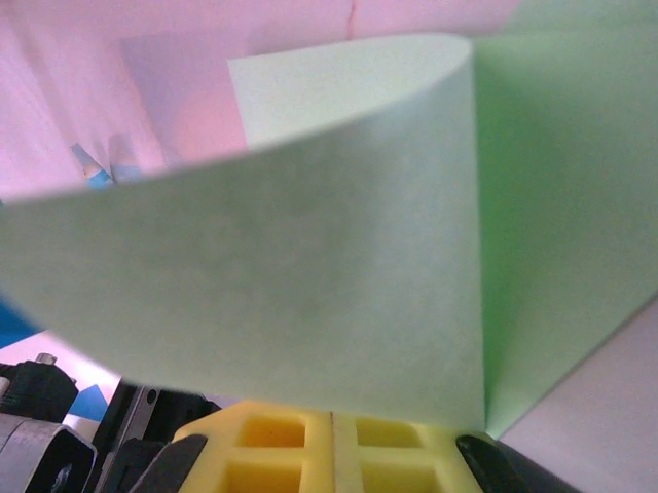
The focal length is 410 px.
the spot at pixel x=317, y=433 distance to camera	6.4 centimetres.
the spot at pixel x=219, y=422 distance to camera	6.8 centimetres.
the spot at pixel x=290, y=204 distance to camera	6.0 centimetres.
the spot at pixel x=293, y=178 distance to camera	6.0 centimetres.
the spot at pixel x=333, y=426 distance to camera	6.7 centimetres.
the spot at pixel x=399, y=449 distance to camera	6.0 centimetres.
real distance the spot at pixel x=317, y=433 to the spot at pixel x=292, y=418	0.9 centimetres.
